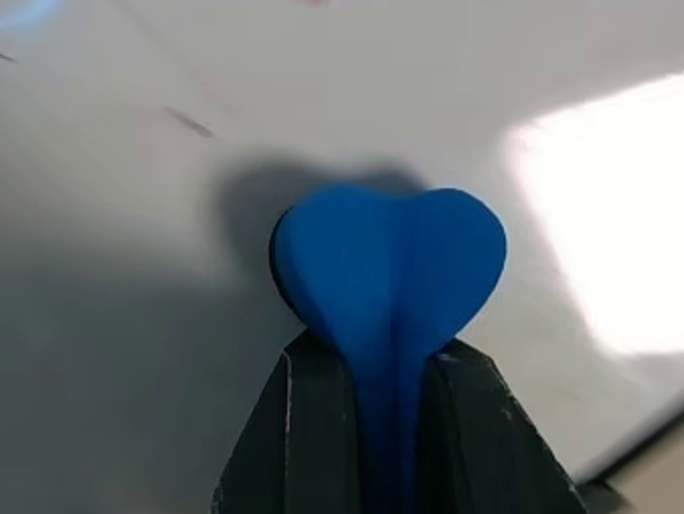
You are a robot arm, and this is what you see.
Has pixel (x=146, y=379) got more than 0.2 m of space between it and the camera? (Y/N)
N.
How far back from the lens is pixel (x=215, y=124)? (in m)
0.119 m.
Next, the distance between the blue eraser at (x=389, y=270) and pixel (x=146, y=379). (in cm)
4.4 cm.
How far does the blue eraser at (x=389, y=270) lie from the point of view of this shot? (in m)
0.113 m.
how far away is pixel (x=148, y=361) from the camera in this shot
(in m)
0.126 m.
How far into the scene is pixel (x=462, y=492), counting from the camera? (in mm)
84 mm.
